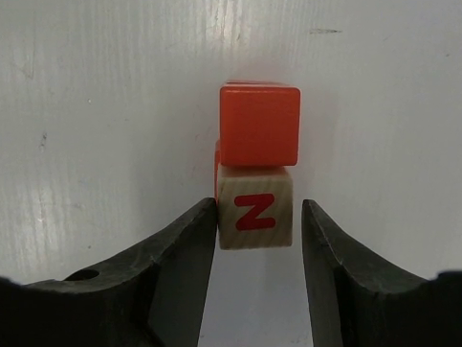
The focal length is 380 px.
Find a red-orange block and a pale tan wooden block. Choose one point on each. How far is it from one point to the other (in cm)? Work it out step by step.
Red-orange block: at (258, 116), depth ≈ 13.8 cm
Pale tan wooden block: at (254, 196), depth ≈ 13.5 cm
Offset in the image plane ≈ 2.9 cm
Depth offset = 13.8 − 13.5 = 0.3 cm
Total distance = √(offset in the image plane² + depth offset²) = √(2.9² + 0.3²) = 2.9 cm
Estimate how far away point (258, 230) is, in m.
0.14
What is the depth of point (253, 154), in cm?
14.1
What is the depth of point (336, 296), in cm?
6.7
